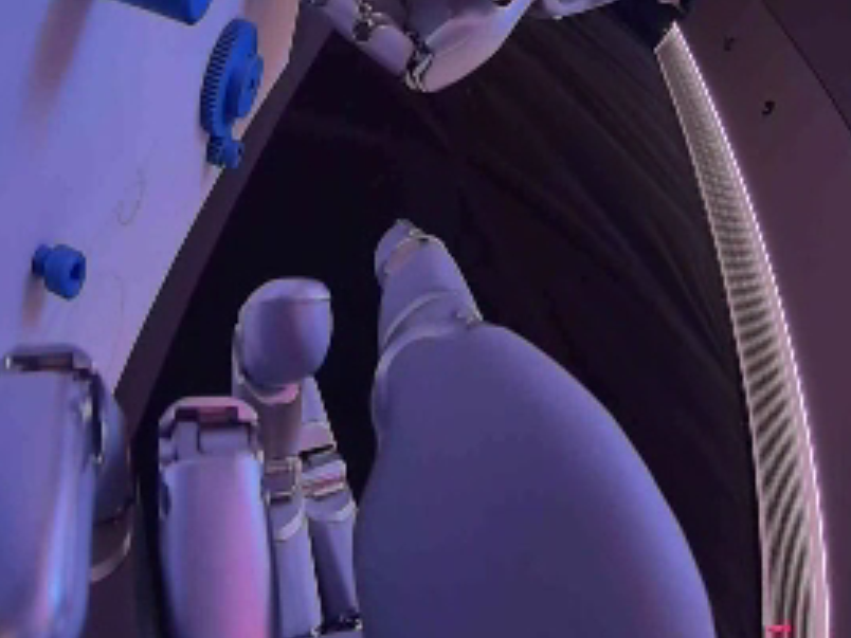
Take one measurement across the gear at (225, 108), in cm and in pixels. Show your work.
True size ≈ 7.6 cm
Endpoints: (215, 163), (244, 19)
Apparent size = √((244 − 215)² + (163 − 19)²) = 147 px
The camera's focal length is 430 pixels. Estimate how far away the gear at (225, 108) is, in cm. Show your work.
Distance = focal length × true size ÷ apparent size = 430 × 7.6 ÷ 147 = 22.2 cm
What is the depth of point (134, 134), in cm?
15.4
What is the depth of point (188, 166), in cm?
23.9
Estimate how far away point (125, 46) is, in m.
0.12
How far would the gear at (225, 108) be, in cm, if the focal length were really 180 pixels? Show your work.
Distance = focal length × true size ÷ apparent size = 180 × 7.6 ÷ 147 = 9.3 cm
